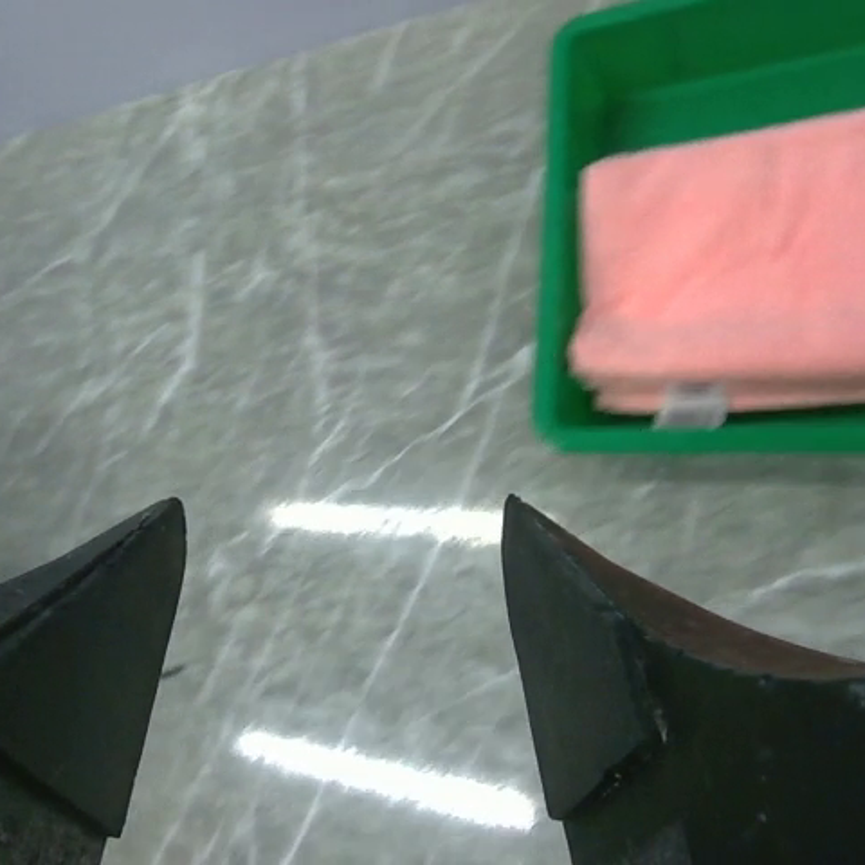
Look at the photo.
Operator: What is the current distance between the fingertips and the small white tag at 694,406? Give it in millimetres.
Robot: 254
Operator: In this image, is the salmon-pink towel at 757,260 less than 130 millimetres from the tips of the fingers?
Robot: Nope.
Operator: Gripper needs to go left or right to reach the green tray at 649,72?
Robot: right
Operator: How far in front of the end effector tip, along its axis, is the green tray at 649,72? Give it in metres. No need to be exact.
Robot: 0.34
